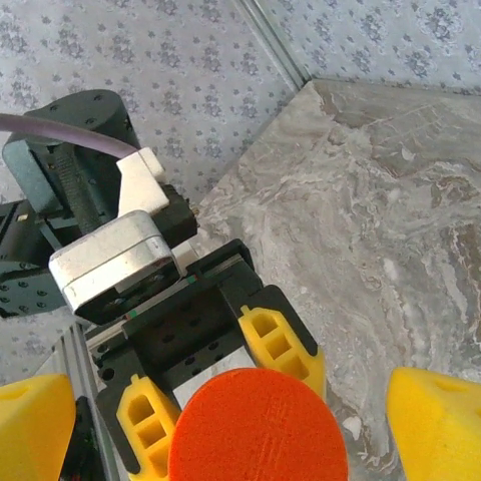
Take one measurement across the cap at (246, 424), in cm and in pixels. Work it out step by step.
Actual size ≈ 4.5 cm
Edges: (176, 424), (337, 424)
Size in pixels = 337 − 176 = 161 px
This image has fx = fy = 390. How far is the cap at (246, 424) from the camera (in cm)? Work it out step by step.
Distance from the camera = focal length × actual size ÷ size in pixels = 390 × 4.5 ÷ 161 = 10.9 cm
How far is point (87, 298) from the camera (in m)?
0.136
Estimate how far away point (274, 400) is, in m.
0.111
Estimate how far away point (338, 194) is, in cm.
57.7
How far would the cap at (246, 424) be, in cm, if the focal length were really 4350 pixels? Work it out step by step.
Distance from the camera = focal length × actual size ÷ size in pixels = 4350 × 4.5 ÷ 161 = 121.6 cm
